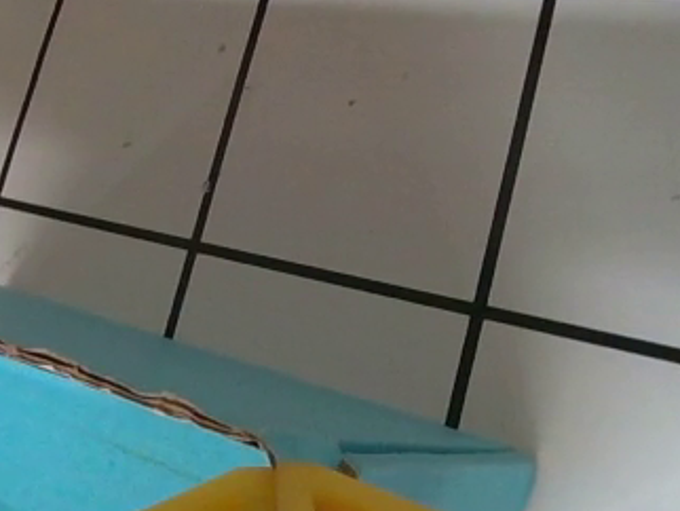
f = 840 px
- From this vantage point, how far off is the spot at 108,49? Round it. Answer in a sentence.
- In camera coordinates, the spot at 108,49 has a depth of 32 centimeters.
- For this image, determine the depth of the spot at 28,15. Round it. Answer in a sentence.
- In camera coordinates, the spot at 28,15 has a depth of 34 centimeters.
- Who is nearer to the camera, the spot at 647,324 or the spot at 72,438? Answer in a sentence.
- Between the spot at 647,324 and the spot at 72,438, the lens is nearest to the spot at 72,438.
